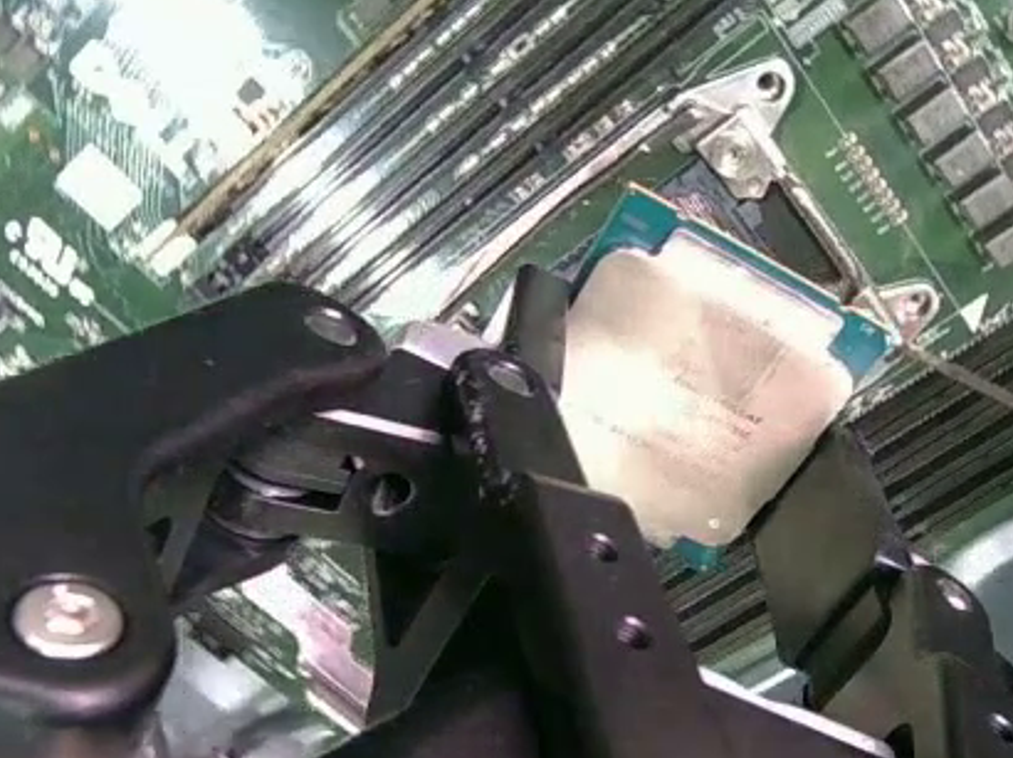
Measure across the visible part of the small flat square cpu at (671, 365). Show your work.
Physical size: about 4.2 cm
Opposite edges: (577, 297), (801, 459)
Apparent size = sqrt((801 - 577)^2 + (459 - 297)^2) = 276 px
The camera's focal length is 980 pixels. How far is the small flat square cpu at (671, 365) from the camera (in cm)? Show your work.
Depth = focal length * physical size / apparent size = 980 * 4.2 / 276 = 14.9 cm
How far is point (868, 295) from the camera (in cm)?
20.4
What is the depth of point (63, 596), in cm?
6.1
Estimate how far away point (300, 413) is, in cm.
9.7
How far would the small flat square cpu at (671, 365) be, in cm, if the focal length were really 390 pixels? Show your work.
Depth = focal length * physical size / apparent size = 390 * 4.2 / 276 = 5.9 cm
